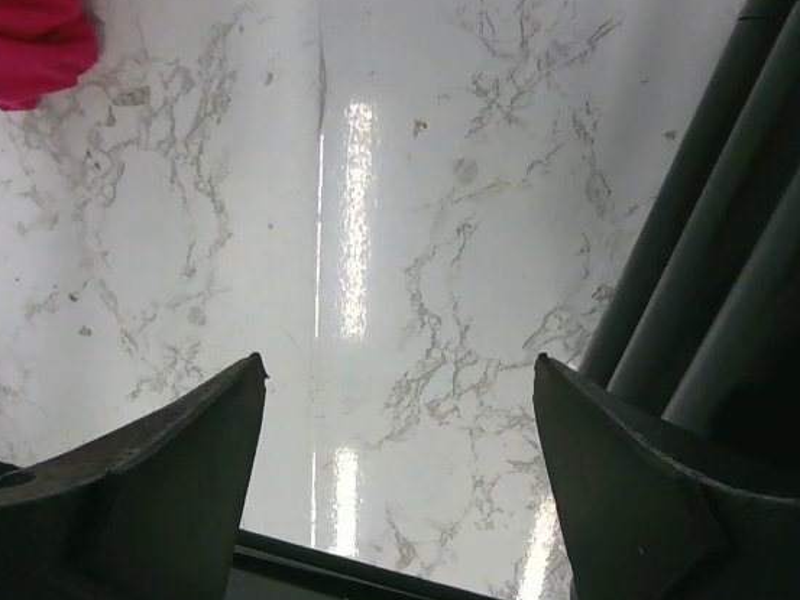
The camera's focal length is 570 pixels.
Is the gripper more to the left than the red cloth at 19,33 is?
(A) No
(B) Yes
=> A
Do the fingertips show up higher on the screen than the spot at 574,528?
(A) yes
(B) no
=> A
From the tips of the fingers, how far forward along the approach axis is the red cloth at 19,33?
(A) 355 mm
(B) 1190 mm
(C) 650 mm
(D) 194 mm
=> D
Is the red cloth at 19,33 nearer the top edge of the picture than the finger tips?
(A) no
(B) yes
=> B
